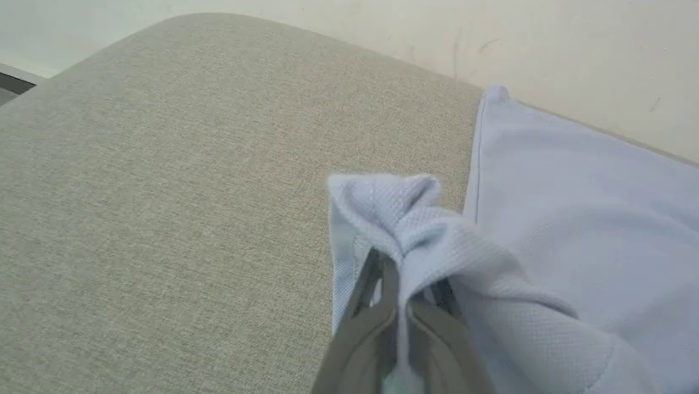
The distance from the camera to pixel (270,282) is 218mm.
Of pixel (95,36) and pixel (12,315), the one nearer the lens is pixel (12,315).
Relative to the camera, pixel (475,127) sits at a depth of 336mm.
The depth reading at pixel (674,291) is 221mm.
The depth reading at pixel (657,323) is 205mm.
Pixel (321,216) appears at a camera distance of 248mm.
